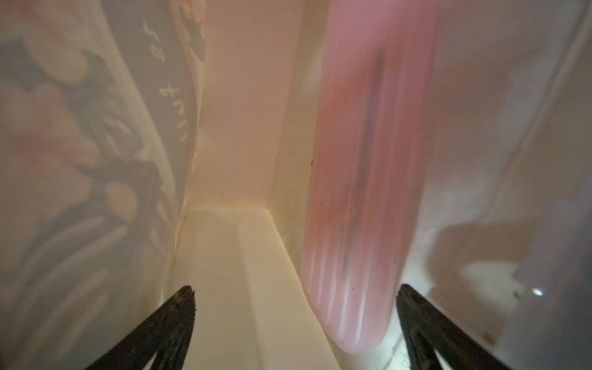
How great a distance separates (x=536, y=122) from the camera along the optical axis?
73 mm

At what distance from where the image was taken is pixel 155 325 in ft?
0.244

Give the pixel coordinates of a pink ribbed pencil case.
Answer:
(368, 191)

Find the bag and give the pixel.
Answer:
(80, 185)

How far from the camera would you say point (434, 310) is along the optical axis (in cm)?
7.7

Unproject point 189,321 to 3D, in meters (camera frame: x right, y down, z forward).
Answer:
(-0.049, 0.061, 0.097)

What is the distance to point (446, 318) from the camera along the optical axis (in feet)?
0.241

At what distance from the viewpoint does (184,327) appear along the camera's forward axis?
9.3cm

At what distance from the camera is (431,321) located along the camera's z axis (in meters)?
0.074

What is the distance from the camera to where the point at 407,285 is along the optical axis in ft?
0.302

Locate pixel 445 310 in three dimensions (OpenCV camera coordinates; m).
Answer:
(0.073, 0.057, 0.099)

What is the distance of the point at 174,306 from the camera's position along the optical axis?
85 mm
